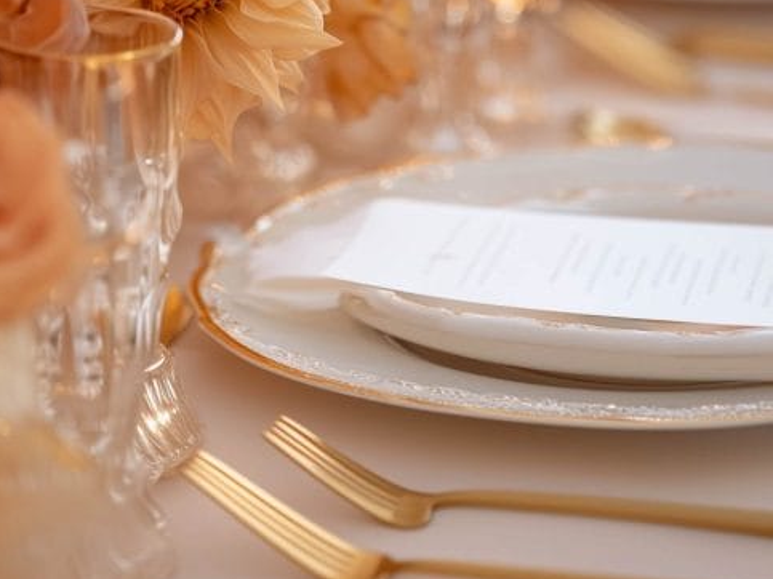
<question>Estimate the camera's range to the crystal glass at column 124, row 237. Measure in inches. No need to be exact.</question>
<answer>37</answer>
<question>Jaw opening for the gold cutlery at column 629, row 48, in inches? No need to be exact.</question>
<answer>1</answer>
<question>What would the crystal glass at column 124, row 237 measure tip to tip, in inches? No need to be exact.</question>
<answer>6</answer>
